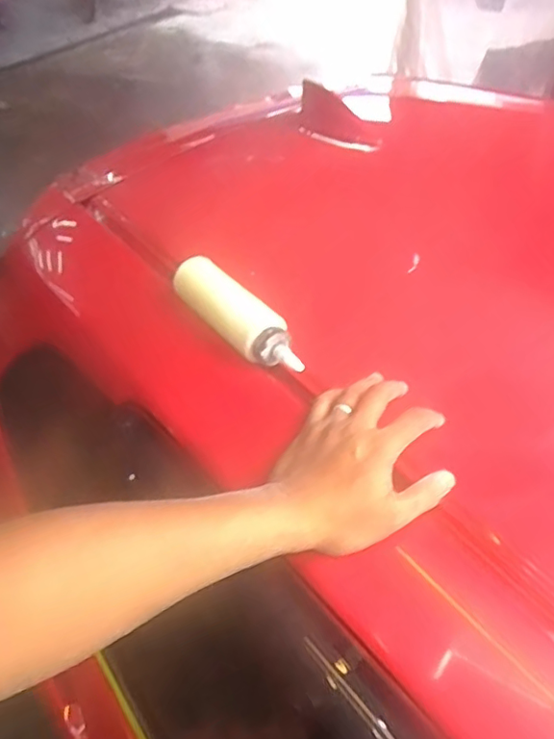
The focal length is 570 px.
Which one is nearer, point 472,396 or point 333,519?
point 333,519

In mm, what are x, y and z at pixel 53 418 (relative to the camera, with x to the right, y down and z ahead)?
(-271, 59, 690)

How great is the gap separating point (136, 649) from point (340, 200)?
0.978m

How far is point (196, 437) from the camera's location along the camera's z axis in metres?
1.068

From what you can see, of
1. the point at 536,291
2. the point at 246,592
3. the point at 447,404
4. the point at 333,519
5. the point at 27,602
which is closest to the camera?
the point at 27,602

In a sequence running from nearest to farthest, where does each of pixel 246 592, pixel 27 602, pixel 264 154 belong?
pixel 27 602 < pixel 264 154 < pixel 246 592

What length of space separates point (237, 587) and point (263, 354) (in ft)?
2.541

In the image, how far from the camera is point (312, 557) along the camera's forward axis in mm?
440

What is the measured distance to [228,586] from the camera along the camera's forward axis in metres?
1.169

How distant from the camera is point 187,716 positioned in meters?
1.234

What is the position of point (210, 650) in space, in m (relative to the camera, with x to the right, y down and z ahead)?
(-0.142, 0.598, 1.210)

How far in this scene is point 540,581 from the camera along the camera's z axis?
1.445 feet

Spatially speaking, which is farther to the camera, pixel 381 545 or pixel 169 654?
pixel 169 654

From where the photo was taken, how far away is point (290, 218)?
0.965 m

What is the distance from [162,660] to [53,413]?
0.761 metres

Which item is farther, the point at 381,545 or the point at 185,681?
the point at 185,681

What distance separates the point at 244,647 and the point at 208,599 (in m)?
0.163

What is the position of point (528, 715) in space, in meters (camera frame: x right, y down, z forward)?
(0.184, 0.253, 0.416)

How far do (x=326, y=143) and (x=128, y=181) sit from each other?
32.5 cm

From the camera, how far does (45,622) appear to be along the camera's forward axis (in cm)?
31.7

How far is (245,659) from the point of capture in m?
1.252

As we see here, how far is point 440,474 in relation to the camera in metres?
0.450

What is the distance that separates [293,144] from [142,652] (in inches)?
40.18
